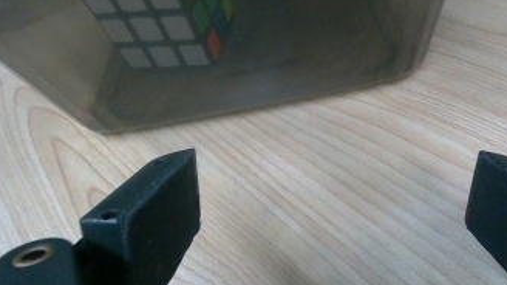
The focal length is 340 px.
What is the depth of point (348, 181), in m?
0.15
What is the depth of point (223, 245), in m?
0.14
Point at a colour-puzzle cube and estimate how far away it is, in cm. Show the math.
Pixel: (159, 8)
Edges: (96, 17), (231, 17)
Size in the image = 231 - 96 = 135 px
Physical size: about 4.9 cm
Depth = focal length * physical size / size in the image = 340 * 4.9 / 135 = 12.3 cm
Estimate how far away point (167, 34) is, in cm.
13.4
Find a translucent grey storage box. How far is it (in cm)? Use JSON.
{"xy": [150, 47], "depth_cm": 13.7}
